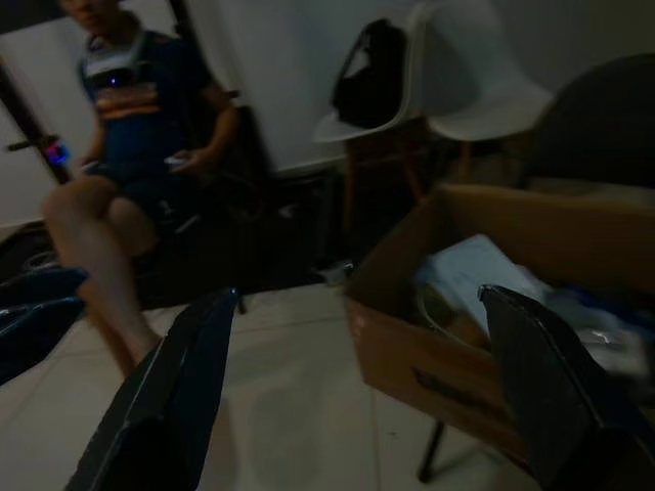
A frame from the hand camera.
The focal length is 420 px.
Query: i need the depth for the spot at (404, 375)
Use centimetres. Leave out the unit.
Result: 52.1
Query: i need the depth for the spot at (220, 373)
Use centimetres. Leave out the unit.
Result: 9.6
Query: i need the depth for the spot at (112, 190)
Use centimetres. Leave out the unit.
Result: 113.6
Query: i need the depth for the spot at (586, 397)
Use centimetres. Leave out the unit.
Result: 6.9
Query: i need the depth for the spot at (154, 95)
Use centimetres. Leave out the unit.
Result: 124.8
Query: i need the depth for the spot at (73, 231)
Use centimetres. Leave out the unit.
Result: 95.8
